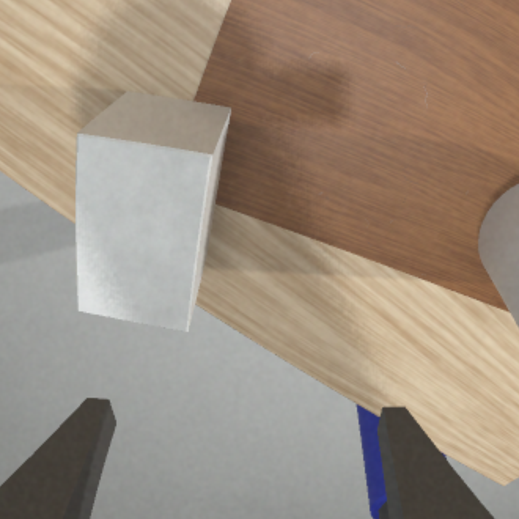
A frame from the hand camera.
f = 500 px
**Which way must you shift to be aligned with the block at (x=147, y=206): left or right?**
left

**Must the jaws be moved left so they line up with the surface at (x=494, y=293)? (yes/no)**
No.

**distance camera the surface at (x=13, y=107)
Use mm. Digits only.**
263

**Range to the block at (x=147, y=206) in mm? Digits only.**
214

